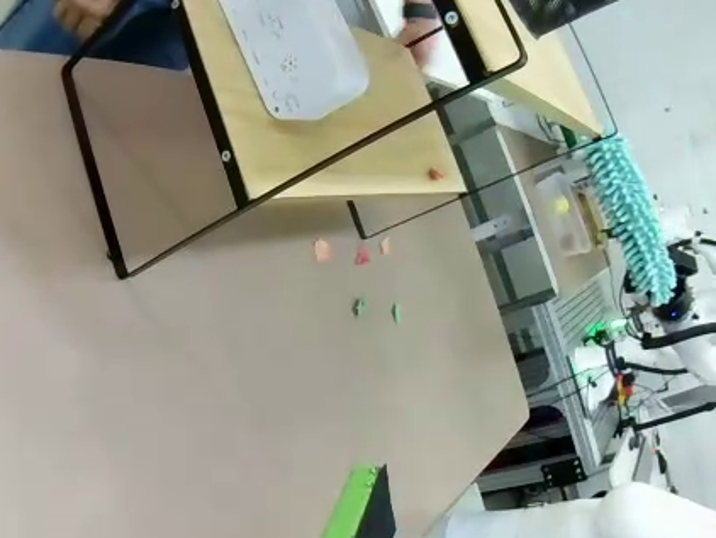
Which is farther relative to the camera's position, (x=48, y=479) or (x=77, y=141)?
(x=77, y=141)

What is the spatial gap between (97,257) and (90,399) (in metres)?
0.155

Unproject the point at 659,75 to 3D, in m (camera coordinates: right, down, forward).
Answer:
(1.278, -0.835, 2.309)

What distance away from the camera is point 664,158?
2.351 m

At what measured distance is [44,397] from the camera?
453mm

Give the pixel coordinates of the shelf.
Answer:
[330,158]

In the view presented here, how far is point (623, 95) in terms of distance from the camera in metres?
2.387

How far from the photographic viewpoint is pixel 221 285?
2.422 feet

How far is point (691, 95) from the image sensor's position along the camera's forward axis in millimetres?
2264

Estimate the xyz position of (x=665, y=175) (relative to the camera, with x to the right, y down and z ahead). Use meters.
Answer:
(1.299, -0.412, 2.355)

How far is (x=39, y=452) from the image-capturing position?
1.395 feet

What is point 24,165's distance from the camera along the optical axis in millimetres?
523

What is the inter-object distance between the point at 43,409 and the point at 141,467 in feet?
0.416

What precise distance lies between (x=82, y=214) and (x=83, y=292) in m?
0.089

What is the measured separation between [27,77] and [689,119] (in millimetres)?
2487

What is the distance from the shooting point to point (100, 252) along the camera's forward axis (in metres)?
0.590
